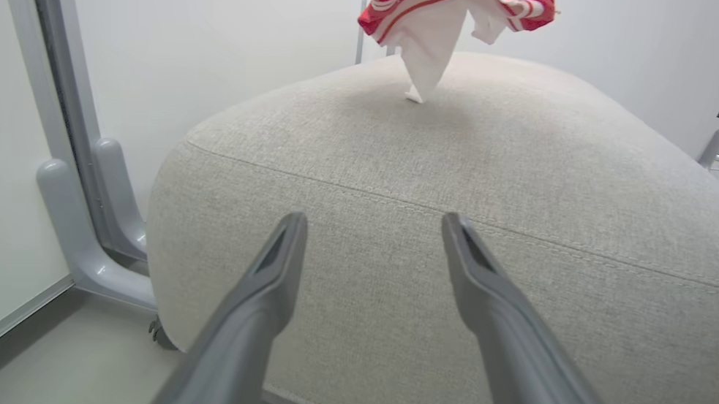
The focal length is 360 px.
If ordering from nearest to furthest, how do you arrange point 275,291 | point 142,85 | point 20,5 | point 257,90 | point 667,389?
point 275,291 < point 667,389 < point 20,5 < point 142,85 < point 257,90

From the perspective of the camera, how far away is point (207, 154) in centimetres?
30.6

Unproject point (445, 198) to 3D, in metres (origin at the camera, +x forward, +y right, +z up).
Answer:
(0.245, 0.059, 0.002)

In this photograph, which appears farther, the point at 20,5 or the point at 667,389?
the point at 20,5

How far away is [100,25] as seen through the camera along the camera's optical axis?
0.473 metres

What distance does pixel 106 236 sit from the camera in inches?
22.25

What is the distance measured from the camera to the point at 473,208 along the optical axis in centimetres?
23.9

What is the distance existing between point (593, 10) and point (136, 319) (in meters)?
1.387

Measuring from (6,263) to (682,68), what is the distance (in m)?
1.650

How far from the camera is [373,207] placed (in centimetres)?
25.2

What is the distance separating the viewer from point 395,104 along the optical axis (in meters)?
0.351

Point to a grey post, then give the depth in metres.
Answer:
[64,129], 0.460 metres

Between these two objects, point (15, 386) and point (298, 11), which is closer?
point (15, 386)

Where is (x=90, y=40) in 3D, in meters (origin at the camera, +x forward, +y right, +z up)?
(0.466, -0.344, 0.207)

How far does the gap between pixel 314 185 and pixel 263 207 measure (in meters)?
0.042

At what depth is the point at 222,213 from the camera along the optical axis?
0.287 m

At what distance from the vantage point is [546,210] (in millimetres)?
233

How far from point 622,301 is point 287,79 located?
35.86 inches
